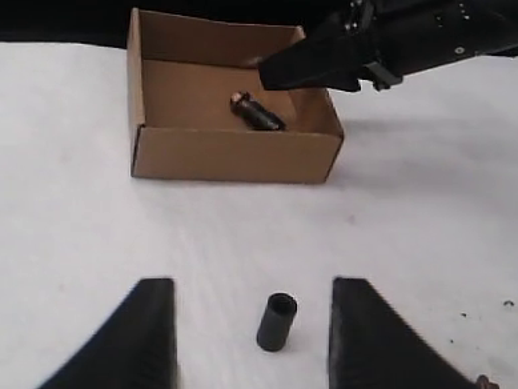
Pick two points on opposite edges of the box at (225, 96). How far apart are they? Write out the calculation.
Actual size ≈ 15.4 cm
Edge pixels: (130, 93), (331, 101)
Apparent size = √((331 - 130)² + (101 - 93)²) = 201 px
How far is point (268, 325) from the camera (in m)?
0.376
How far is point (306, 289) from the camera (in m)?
0.428
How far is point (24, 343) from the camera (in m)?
0.361
